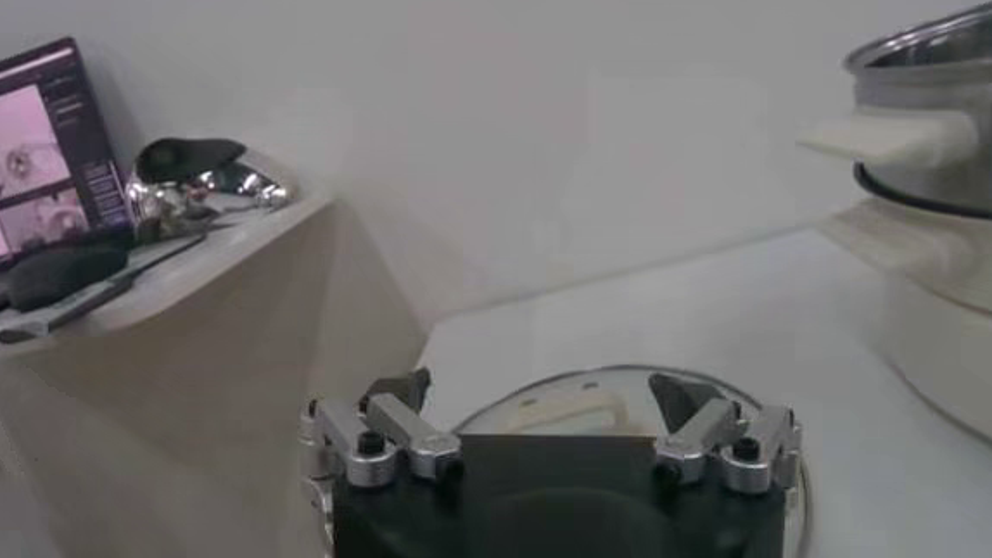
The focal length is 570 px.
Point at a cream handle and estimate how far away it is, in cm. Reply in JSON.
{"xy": [923, 139], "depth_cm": 25.1}
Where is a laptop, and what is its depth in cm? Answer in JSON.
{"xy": [44, 185], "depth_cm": 69.8}
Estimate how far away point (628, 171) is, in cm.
68.1
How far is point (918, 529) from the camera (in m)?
0.295
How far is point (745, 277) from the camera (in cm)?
60.9
